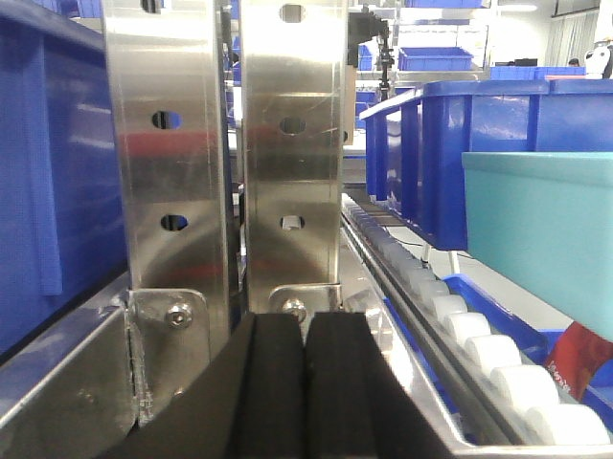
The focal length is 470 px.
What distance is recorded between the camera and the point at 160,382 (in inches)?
9.60

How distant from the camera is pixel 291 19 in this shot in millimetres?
206

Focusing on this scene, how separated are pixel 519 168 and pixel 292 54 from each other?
0.721 ft

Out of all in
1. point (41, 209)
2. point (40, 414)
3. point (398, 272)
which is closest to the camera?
point (40, 414)

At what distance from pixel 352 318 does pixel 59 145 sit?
227 millimetres

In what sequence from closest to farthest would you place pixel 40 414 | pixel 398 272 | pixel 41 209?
pixel 40 414 → pixel 41 209 → pixel 398 272

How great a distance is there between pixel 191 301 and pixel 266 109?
100 mm

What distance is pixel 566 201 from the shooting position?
29.0cm

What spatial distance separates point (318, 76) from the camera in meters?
0.209

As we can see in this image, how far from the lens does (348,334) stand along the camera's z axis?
9.9 cm

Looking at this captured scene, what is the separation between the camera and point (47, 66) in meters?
0.253

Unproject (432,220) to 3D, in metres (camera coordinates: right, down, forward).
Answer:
(0.142, 0.012, 0.490)

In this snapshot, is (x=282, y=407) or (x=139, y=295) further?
(x=139, y=295)

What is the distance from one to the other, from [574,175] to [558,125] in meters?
0.215

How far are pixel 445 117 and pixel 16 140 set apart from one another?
363 millimetres

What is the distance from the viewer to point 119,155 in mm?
226

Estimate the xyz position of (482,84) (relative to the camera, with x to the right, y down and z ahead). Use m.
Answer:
(0.177, -0.118, 0.452)

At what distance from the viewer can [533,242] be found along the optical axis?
13.22 inches

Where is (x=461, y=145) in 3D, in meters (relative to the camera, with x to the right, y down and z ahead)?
(0.162, -0.061, 0.464)

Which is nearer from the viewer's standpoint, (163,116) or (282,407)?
(282,407)

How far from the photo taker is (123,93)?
0.696ft

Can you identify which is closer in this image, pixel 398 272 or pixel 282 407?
pixel 282 407

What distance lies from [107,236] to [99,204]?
0.087 feet
